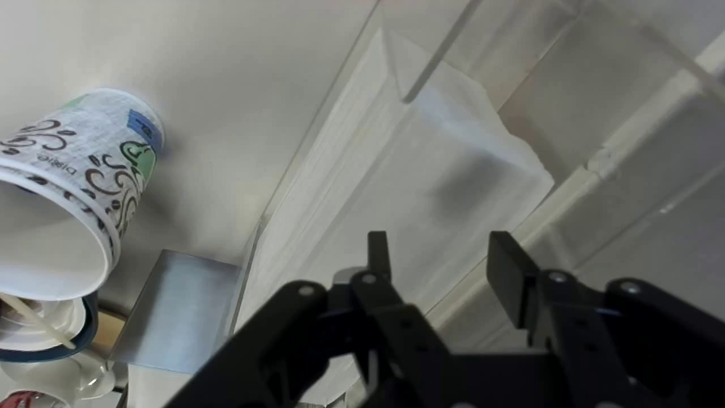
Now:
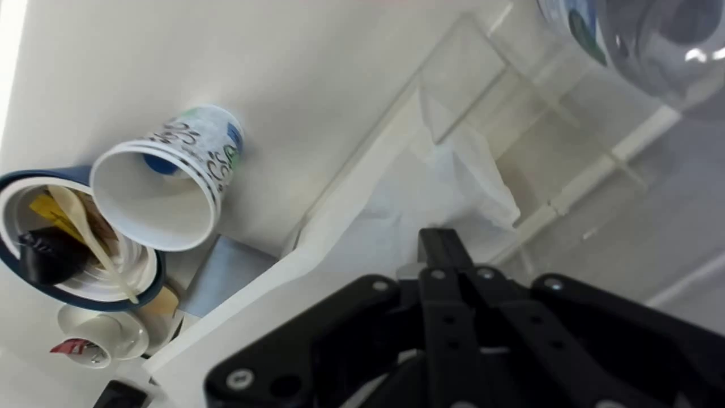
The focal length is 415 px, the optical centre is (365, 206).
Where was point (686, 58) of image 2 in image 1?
out of view
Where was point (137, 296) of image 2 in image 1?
[71, 340]
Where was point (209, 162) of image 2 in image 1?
[91, 171]
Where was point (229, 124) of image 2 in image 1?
[131, 112]
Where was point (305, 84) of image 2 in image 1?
[224, 40]
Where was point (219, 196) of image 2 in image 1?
[114, 218]
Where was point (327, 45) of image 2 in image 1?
out of view
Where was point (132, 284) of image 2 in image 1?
[63, 326]
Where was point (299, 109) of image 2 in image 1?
[225, 77]
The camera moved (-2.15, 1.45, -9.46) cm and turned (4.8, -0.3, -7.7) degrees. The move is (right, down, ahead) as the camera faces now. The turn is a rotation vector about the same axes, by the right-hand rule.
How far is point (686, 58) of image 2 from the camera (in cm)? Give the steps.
Same point in image 1: out of view, so can't triangulate
Depth ~ 17.3 cm
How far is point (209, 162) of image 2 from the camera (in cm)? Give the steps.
Same point in image 1: (91, 171)
Lens distortion: small
Corrected for the turn = (91, 171) rotated by (-4.8, 0.3, 7.7) degrees = (101, 170)
Disparity in x = 101 - 209 = -108 px
Pixels from centre = 101 - 365 = -264 px
Depth = (focal length * move right - pixels from centre * move ahead) / disparity = (415 * (-2.15) - (-264) * (-9.46)) / (-108) = (-892.25 - 2497.44) / (-108) = -3389.69 / (-108) = 31.4 cm
